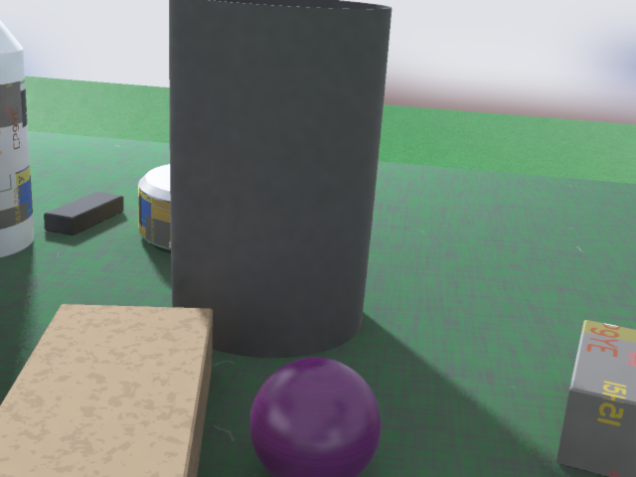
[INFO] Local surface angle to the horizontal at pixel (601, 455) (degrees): 90
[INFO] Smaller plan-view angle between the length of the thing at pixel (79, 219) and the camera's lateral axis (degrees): 71
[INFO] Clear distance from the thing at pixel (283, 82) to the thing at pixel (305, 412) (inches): 2.4
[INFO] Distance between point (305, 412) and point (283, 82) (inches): 4.8
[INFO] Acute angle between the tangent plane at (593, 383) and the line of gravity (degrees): 90
